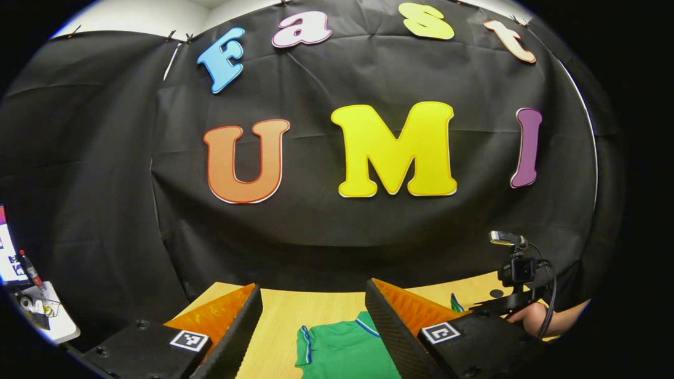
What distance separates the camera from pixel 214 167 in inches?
19.79

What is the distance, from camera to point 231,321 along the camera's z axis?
0.238ft

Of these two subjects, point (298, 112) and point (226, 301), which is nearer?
point (226, 301)

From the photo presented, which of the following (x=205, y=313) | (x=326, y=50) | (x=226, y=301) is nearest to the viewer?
(x=205, y=313)

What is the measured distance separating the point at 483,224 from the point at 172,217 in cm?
105.9

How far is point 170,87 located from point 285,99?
575 mm

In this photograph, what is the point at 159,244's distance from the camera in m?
0.511

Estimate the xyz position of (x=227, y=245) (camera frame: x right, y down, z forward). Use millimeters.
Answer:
(-344, 200, 530)

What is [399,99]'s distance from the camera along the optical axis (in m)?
0.450

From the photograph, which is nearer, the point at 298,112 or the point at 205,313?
the point at 205,313

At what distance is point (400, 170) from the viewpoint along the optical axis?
1.555 ft

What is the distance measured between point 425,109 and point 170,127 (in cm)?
84.6

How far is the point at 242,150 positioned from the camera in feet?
1.639

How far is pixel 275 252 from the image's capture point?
52.4cm

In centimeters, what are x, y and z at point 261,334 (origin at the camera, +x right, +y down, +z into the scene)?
(-16.6, 39.0, 32.0)

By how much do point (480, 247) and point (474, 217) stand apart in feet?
0.491

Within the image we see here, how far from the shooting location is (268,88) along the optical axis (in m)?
0.490

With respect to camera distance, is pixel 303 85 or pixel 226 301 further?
pixel 303 85

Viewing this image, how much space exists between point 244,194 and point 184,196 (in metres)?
0.248

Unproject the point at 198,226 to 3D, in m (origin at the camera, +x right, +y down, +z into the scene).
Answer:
(-0.452, 0.136, 0.524)

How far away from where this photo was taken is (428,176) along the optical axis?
468 millimetres

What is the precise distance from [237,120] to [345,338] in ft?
2.331

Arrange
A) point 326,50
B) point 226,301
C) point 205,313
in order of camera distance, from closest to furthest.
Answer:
point 205,313
point 226,301
point 326,50
